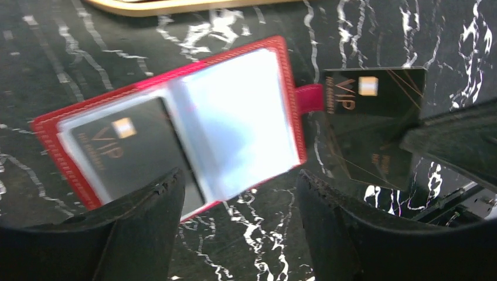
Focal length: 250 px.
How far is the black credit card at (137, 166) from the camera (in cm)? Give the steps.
Real span ≈ 5.1 cm
Opposite edges: (101, 182), (181, 148)
Apparent span = √((181 − 101)² + (182 − 148)²) = 87 px
Distance from the camera = focal length × real span / apparent span = 250 × 5.1 / 87 = 14.7 cm
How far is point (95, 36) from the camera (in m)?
0.135
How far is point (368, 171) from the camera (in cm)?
17.2
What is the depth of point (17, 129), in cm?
13.6
